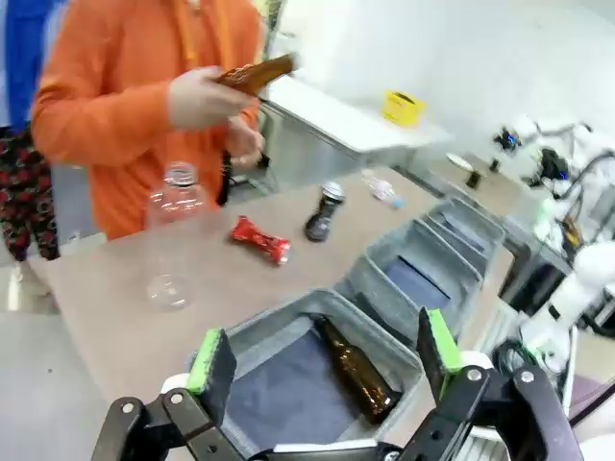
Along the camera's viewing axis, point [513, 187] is 2371 millimetres out.
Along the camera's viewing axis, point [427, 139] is 2270 millimetres out.
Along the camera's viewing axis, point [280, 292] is 623 millimetres out.
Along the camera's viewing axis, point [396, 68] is 2672 millimetres out.
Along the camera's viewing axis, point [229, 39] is 606 millimetres out.
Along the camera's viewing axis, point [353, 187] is 1063 millimetres out.
